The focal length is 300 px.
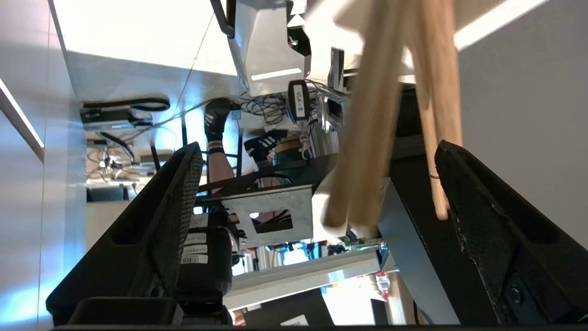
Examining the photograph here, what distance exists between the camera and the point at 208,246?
35.8 centimetres

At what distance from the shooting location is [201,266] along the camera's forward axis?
13.54 inches

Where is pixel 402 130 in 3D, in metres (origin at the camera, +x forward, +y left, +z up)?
(0.399, -0.147, 0.053)

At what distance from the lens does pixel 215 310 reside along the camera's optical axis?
34.1cm

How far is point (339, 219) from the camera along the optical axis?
0.266ft

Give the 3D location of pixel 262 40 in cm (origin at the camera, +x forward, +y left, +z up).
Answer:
(58.8, 6.2, 25.6)

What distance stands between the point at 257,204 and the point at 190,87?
922mm

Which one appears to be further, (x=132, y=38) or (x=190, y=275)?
(x=132, y=38)

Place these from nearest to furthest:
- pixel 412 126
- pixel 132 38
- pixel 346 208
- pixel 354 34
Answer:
pixel 346 208 < pixel 354 34 < pixel 412 126 < pixel 132 38

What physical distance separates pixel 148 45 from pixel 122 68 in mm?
154

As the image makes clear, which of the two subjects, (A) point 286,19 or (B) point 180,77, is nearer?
(A) point 286,19

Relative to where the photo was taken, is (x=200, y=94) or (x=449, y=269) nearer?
(x=449, y=269)

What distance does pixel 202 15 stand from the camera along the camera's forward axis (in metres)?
0.841

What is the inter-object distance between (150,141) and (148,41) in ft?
2.331

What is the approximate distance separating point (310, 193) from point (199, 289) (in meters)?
0.169

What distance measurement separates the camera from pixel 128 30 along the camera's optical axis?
0.845m

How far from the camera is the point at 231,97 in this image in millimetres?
1255

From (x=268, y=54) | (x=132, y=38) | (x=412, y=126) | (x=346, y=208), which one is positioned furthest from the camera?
(x=132, y=38)

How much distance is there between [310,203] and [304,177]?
3.9 centimetres

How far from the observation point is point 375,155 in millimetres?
84

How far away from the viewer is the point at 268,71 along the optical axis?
0.694m

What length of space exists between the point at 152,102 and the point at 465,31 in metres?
1.289

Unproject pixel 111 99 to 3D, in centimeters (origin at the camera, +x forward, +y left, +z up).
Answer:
(116.0, 71.5, 27.7)
